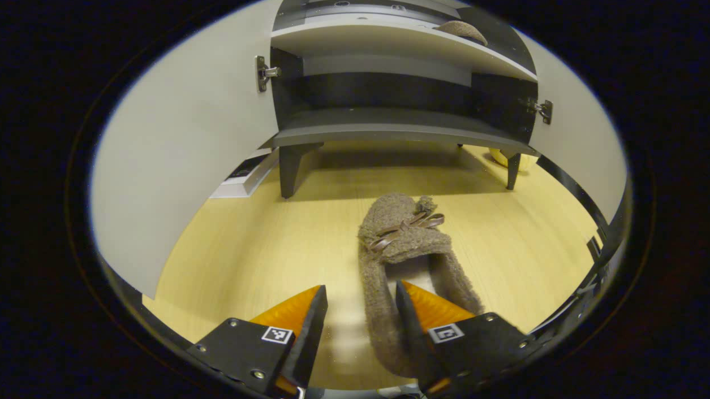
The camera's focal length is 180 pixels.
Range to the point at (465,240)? about 20.6 cm
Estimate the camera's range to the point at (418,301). about 9.9 cm
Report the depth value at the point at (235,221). about 25.3 cm
